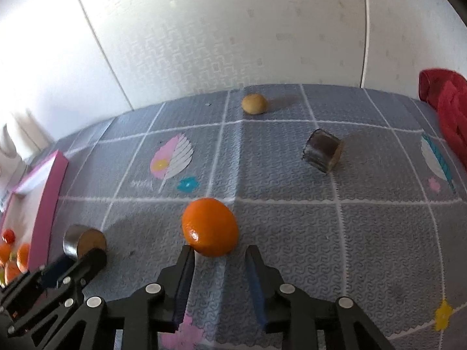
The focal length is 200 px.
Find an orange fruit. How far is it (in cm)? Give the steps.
Position in the image: (210, 229)
Endpoints: (200, 199), (218, 256)
Apparent size = sqrt((218 - 200)^2 + (256 - 199)^2) = 60 px
Physical size ≈ 3.7 cm
Depth = focal length * physical size / apparent size = 200 * 3.7 / 60 = 12.3 cm
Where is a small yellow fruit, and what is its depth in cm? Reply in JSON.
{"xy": [253, 103], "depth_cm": 20.4}
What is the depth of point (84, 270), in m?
0.120
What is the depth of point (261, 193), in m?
0.158
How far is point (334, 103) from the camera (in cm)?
20.7
